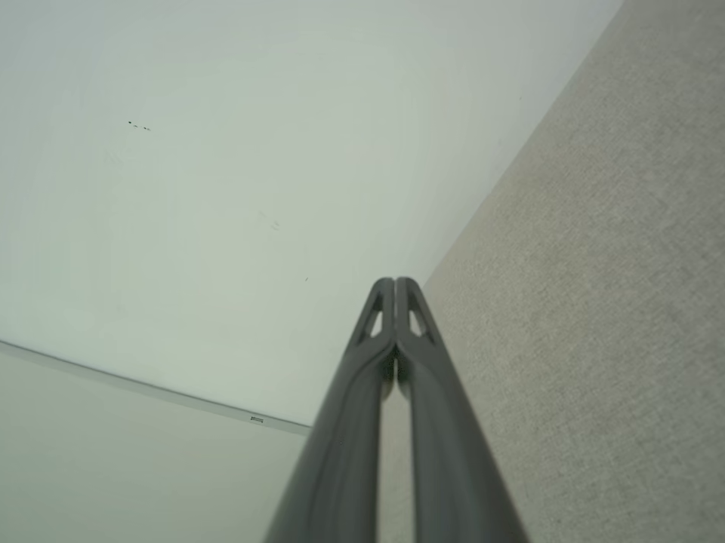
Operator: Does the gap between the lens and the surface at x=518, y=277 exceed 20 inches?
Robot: No.
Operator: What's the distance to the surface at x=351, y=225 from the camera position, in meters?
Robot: About 0.68 meters.
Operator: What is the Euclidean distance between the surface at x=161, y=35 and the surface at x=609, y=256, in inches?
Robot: About 25 inches.
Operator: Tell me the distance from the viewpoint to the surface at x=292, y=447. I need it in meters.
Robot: About 1.11 meters.
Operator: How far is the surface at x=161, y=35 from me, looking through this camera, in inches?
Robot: About 21 inches.
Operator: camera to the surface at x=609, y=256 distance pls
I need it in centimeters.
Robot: About 20 centimeters.
